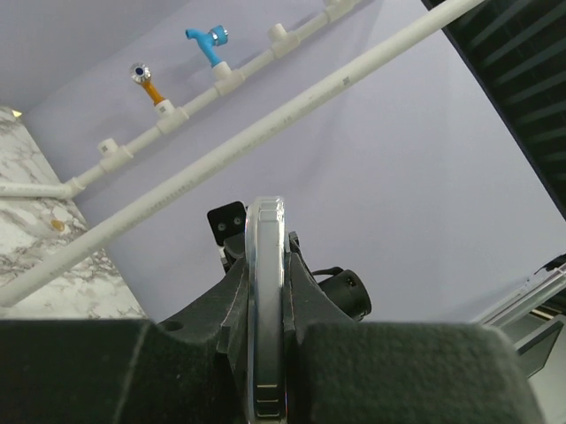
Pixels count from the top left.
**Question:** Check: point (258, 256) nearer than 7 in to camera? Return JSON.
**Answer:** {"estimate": true}

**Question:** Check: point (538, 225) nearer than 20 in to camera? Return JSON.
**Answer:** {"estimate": false}

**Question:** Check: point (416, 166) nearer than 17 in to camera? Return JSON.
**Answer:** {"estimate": false}

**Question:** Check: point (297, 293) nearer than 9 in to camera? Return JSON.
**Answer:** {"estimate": true}

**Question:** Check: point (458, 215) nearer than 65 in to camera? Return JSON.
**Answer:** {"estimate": true}

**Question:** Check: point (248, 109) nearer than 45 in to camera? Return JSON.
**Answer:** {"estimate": true}

